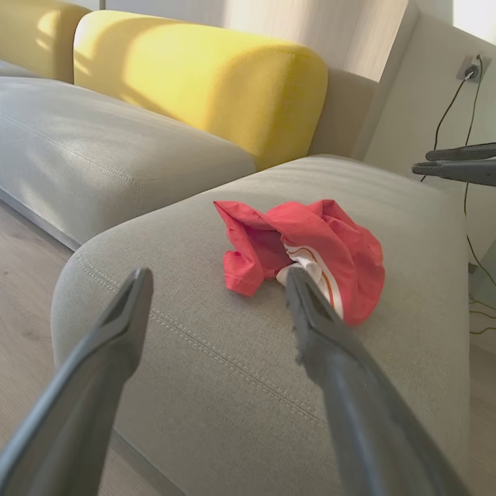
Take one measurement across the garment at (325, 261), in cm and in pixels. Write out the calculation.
Actual span ≈ 18.6 cm
Edge pixels: (223, 263), (382, 261)
Span in pixels = √((382 - 223)² + (263 - 261)²) = 159 px
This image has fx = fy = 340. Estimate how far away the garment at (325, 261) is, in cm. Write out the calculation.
Distance = focal length × actual span / span in pixels = 340 × 18.6 / 159 = 39.8 cm
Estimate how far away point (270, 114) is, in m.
1.059
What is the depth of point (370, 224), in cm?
65.1
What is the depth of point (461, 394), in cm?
36.0
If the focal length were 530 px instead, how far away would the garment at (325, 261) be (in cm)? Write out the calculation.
Distance = focal length × actual span / span in pixels = 530 × 18.6 / 159 = 62.0 cm
